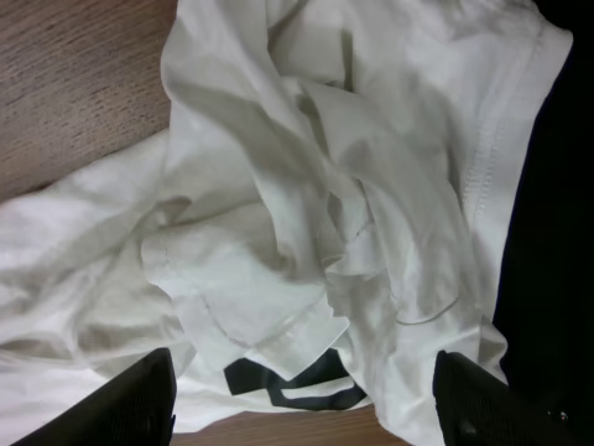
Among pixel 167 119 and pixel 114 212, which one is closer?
pixel 167 119

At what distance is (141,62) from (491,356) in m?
0.218

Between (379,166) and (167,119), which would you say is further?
(167,119)

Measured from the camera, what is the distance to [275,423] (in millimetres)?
273

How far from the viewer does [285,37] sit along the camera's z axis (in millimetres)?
157

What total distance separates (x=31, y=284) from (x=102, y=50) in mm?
148

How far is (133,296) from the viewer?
0.215 metres

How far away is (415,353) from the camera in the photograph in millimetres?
175

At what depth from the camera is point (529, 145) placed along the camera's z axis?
15.8 cm

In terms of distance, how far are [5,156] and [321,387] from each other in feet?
0.671

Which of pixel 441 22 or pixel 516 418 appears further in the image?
pixel 441 22

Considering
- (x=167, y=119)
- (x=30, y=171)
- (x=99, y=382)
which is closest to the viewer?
(x=167, y=119)

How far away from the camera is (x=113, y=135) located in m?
0.190

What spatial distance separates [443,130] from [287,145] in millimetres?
63

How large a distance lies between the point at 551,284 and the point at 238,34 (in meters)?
0.175

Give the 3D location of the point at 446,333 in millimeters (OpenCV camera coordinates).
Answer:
(64, 47, 169)

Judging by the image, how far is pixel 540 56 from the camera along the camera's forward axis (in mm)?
136

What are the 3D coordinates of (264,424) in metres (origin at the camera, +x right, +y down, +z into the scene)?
(-0.022, 0.138, 0.275)

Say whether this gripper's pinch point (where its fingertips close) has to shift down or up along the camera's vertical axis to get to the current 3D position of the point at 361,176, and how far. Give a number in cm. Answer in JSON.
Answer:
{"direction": "up", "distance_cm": 5.2}

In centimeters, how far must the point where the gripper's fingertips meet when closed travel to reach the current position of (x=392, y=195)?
7.9

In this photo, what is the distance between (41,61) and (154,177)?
0.068 metres

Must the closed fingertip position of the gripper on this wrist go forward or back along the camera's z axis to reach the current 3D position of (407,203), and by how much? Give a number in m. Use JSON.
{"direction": "forward", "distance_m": 0.058}

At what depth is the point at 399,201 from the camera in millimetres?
152

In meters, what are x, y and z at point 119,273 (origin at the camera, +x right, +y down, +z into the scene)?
(-0.094, 0.026, 0.215)

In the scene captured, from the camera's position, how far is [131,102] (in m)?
0.181

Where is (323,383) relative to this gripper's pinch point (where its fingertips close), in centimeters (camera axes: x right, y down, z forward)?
(1.1, 5.6, 13.1)

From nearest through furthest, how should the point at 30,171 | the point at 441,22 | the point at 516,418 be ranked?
the point at 516,418, the point at 441,22, the point at 30,171
